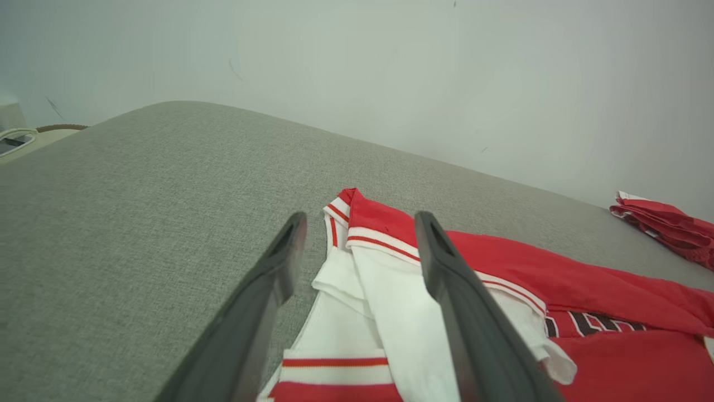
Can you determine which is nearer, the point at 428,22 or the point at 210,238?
the point at 210,238

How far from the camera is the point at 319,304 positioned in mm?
172

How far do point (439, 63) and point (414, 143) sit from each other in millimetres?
167

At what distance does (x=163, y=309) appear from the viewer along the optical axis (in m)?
0.151

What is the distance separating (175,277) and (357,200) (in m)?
0.143

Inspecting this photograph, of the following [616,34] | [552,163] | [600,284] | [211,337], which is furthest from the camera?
[552,163]

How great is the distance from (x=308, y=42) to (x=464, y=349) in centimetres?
56.5

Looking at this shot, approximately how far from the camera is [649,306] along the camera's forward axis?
223 mm

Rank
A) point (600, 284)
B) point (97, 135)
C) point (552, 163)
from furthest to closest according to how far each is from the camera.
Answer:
1. point (552, 163)
2. point (97, 135)
3. point (600, 284)

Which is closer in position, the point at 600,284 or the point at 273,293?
the point at 273,293

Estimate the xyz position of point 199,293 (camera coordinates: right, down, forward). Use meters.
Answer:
(-0.092, 0.060, 0.161)

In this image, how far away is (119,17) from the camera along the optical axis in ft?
1.627

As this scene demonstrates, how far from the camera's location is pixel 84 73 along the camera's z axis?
0.545 meters

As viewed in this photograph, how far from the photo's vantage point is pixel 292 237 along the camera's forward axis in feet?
0.306

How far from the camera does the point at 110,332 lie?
5.35 inches

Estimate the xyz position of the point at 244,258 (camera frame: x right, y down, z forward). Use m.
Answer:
(-0.074, 0.045, 0.187)

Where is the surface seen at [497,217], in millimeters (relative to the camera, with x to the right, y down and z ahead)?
(165, 28, 309)

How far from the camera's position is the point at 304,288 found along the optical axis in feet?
0.588

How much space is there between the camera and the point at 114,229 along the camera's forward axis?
18.2cm

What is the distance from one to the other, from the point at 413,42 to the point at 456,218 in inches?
15.04

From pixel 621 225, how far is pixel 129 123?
2.356 ft

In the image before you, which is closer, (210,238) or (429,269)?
(429,269)

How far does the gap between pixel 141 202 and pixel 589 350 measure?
347 millimetres
